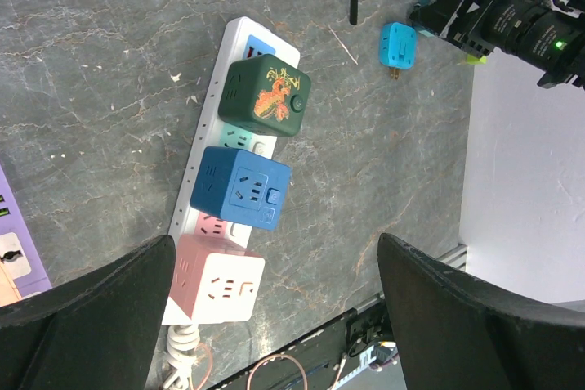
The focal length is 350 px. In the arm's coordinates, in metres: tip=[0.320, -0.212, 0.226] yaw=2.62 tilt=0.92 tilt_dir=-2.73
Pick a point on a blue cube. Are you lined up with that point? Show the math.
Blue cube: pixel (241, 183)
Spot straight below the gripper: (129, 182)
Offset right in the image ≈ 0.063 m
Offset up in the image ≈ 0.004 m
Image right, in the arm's axes = (cos(yaw), sin(yaw)) = (cos(2.62), sin(2.62)) = (-0.867, 0.498)
Image up, in the arm's axes = (-sin(yaw), cos(yaw)) = (-0.498, -0.867)
Move = offset right × image right + offset up × image up = 0.063 × (-0.867, 0.498) + 0.004 × (-0.498, -0.867) = (-0.057, 0.028) m
Goal = tip + move = (0.320, -0.212) + (-0.057, 0.028) = (0.263, -0.184) m
Length of the move = √((-0.057)² + 0.028²) = 0.064 m
Lined up (within 0.02 m)? 0.064 ≥ 0.02, so no
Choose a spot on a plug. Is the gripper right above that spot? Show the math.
Plug: pixel (397, 38)
Spot straight below the gripper: (129, 182)
Offset right in the image ≈ 0.363 m
Offset up in the image ≈ 0.168 m
Image right, in the arm's axes = (cos(yaw), sin(yaw)) = (cos(2.62), sin(2.62)) = (-0.867, 0.498)
Image up, in the arm's axes = (-sin(yaw), cos(yaw)) = (-0.498, -0.867)
Move = offset right × image right + offset up × image up = 0.363 × (-0.867, 0.498) + 0.168 × (-0.498, -0.867) = (-0.398, 0.035) m
Goal = tip + move = (0.320, -0.212) + (-0.398, 0.035) = (-0.078, -0.177) m
Length of the move = √((-0.398)² + 0.035²) = 0.400 m
Lined up (within 0.02 m)? 0.400 ≥ 0.02, so no
